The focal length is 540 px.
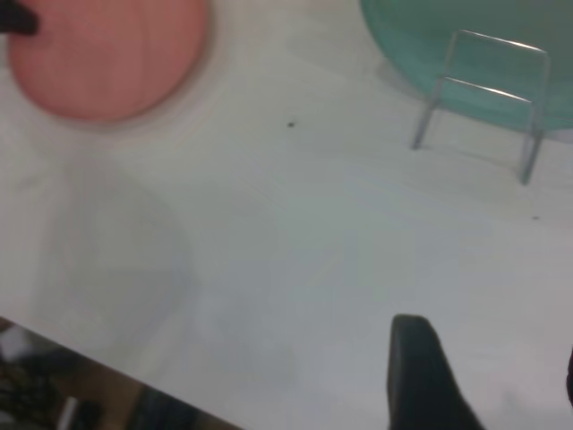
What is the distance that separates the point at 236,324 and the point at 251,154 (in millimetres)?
147

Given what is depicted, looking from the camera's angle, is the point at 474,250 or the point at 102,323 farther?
the point at 102,323

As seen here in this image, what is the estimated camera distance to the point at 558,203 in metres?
0.401

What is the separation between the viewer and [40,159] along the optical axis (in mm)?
525

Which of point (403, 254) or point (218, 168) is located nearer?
point (403, 254)

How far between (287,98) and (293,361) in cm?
22.6

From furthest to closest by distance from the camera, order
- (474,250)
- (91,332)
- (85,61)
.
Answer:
(85,61)
(91,332)
(474,250)

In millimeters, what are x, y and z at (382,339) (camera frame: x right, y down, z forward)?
(74, 88, 397)

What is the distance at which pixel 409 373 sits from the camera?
0.098 m

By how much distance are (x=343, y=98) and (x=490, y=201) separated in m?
0.150

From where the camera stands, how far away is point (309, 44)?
49.7 centimetres

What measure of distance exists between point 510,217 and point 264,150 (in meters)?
0.204

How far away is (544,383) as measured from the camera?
0.364 meters

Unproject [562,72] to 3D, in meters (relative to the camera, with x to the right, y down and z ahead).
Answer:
(0.192, -0.101, 0.375)

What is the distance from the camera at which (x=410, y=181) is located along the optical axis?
432 millimetres

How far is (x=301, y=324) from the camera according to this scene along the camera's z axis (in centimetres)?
41.5

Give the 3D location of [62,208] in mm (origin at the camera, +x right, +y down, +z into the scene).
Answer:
(-200, -10, 501)

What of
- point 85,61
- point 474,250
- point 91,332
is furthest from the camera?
point 85,61

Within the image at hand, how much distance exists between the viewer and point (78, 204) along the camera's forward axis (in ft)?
1.635

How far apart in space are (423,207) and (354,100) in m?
0.113

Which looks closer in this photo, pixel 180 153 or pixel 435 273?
pixel 435 273

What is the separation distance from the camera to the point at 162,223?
18.58 inches

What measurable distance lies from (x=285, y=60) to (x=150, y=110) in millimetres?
134
